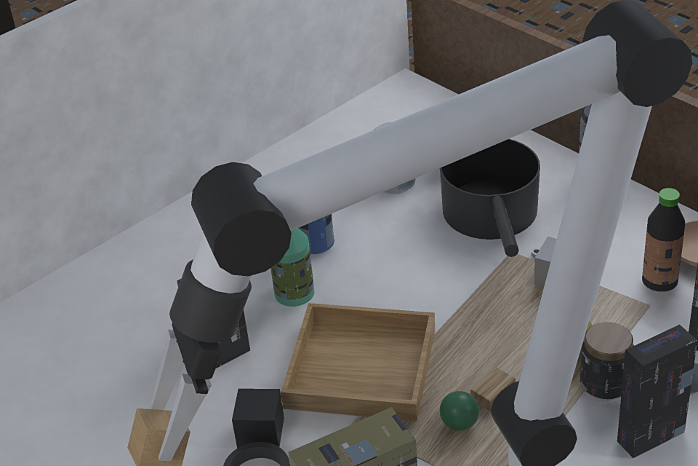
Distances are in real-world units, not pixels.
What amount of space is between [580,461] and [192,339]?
70.5 cm

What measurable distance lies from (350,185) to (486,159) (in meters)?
1.033

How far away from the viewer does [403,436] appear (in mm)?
1714

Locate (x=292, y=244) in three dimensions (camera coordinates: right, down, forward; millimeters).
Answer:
(-88, 18, 1999)

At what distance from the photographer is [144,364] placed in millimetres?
1990

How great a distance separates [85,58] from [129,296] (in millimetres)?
396

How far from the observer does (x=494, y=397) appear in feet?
6.077

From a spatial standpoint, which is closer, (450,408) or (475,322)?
(450,408)

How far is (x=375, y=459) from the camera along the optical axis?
5.551ft

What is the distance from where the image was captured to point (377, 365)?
194.5 centimetres

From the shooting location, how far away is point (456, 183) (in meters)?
2.264

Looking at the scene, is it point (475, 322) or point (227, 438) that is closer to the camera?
point (227, 438)

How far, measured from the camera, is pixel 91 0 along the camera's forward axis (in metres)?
1.994

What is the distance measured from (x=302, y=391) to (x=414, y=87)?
87.5cm

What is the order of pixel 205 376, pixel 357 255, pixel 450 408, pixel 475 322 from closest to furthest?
pixel 205 376
pixel 450 408
pixel 475 322
pixel 357 255

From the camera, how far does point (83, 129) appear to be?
2.091 meters

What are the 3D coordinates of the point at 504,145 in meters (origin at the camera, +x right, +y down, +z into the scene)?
(0.272, -0.153, 2.231)
